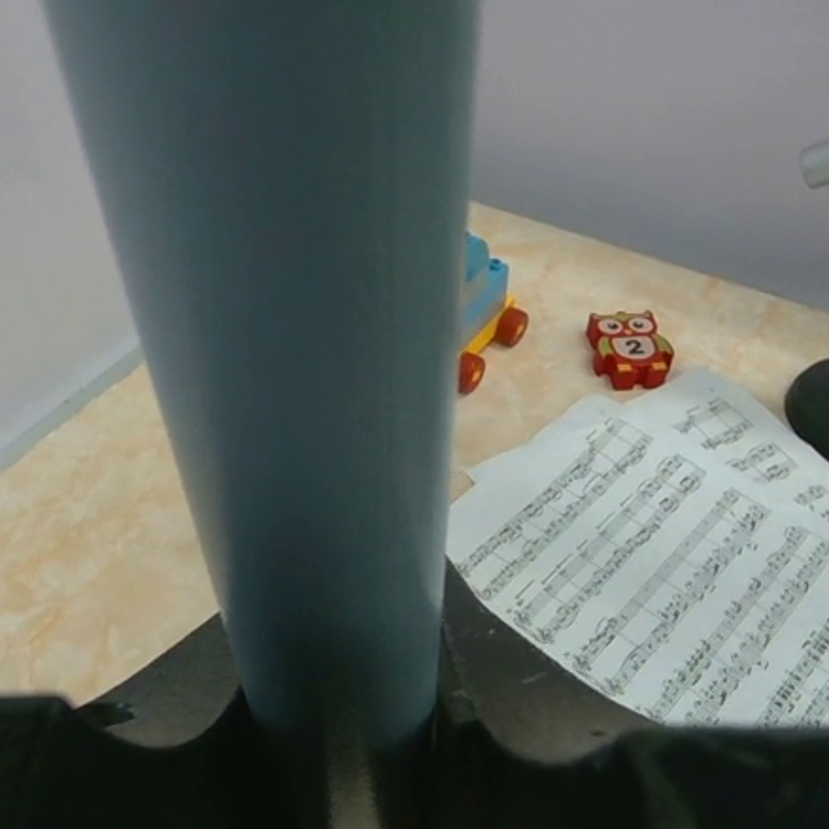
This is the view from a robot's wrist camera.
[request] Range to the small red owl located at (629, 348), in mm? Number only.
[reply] 596
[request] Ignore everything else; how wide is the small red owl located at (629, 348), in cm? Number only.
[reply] 5.8
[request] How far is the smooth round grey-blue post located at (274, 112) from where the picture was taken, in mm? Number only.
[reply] 41
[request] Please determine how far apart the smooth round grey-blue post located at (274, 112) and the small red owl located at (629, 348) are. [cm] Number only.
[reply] 59.5
